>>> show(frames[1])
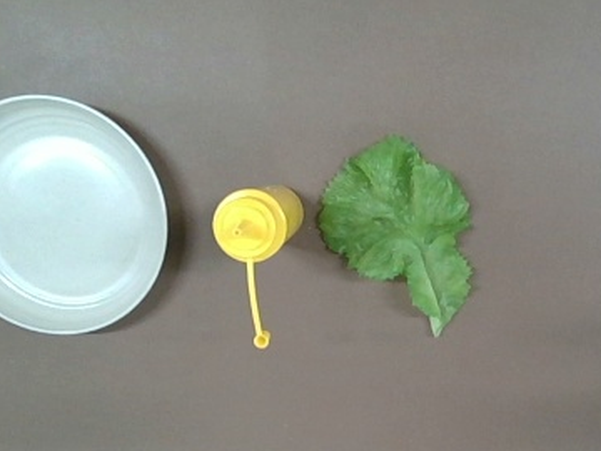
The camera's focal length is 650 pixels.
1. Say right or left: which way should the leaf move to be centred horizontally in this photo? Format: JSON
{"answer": "left"}
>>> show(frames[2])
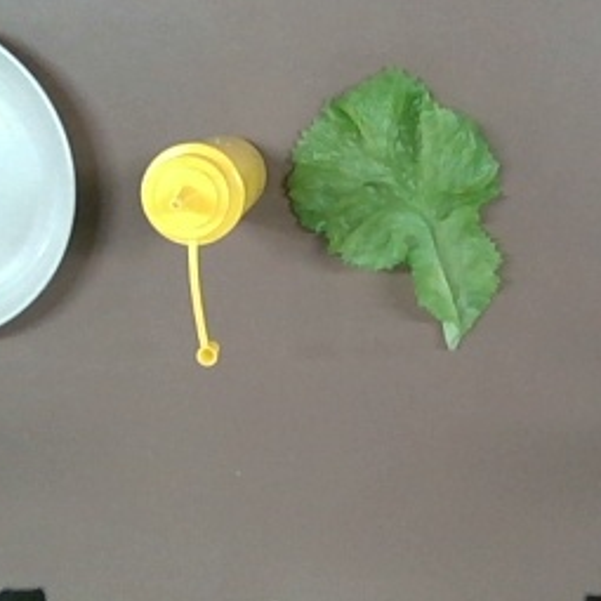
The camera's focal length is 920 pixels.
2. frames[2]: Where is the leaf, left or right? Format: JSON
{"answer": "right"}
